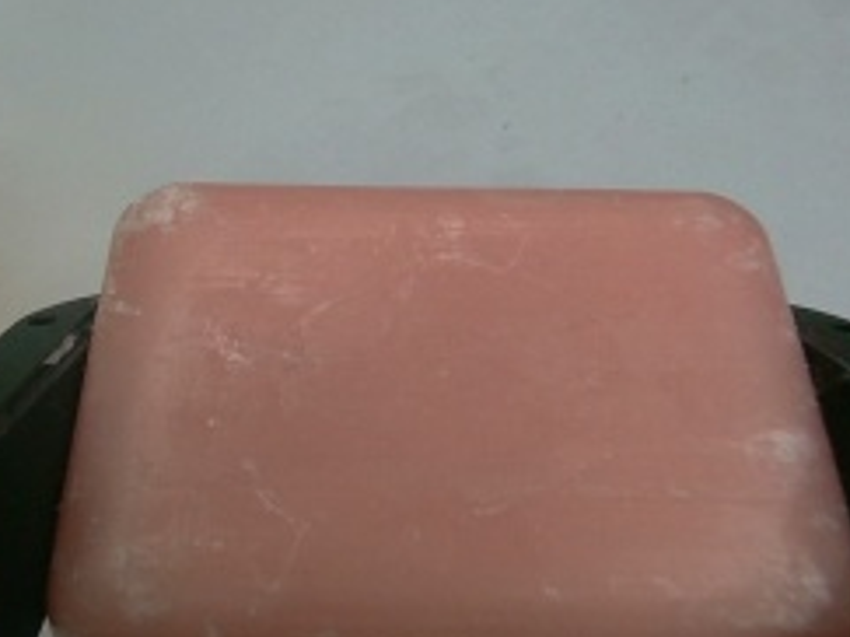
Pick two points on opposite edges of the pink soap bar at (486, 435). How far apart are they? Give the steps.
Physical span ~ 7.2 cm
Edges: (76, 431), (825, 440)
Span in pixels = sqrt((825 - 76)**2 + (440 - 431)**2) = 749 px
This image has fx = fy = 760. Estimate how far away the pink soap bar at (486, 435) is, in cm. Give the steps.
Depth = focal length * physical span / span in pixels = 760 * 7.2 / 749 = 7.3 cm
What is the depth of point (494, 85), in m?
0.20
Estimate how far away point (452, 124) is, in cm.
19.6
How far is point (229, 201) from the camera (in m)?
0.08
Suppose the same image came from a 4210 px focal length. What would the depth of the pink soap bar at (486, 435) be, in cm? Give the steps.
Depth = focal length * physical span / span in pixels = 4210 * 7.2 / 749 = 40.5 cm
